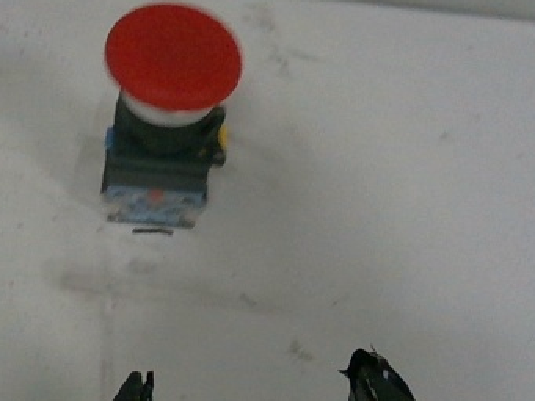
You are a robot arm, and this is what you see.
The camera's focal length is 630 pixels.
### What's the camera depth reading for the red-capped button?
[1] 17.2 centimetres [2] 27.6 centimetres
[1]

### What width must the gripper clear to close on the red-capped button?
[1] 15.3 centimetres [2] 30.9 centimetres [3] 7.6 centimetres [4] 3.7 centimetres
[4]

